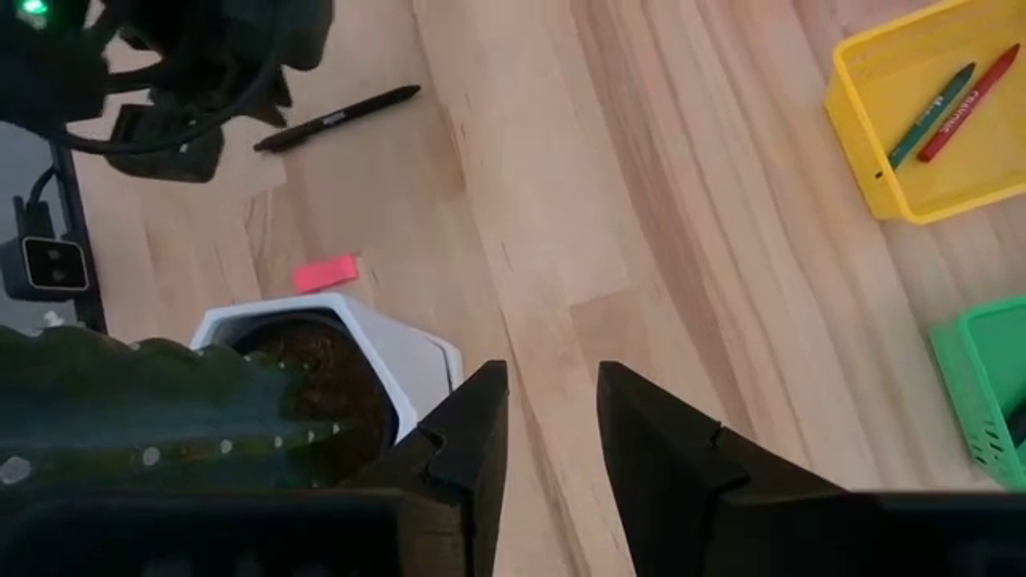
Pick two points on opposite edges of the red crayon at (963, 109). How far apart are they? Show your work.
Actual size ≈ 8.9 cm
Edges: (922, 160), (1017, 45)
Size in the image = √((1017 - 922)² + (160 - 45)²) = 149 px
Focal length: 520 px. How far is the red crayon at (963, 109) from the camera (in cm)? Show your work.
Distance = focal length · actual size / size in the image = 520 · 8.9 / 149 = 31.1 cm
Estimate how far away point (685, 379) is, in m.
0.35
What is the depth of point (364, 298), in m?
0.39
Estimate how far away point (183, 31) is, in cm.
26.0
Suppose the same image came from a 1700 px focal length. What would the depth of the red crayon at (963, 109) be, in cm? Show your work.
Distance = focal length · actual size / size in the image = 1700 · 8.9 / 149 = 101.5 cm
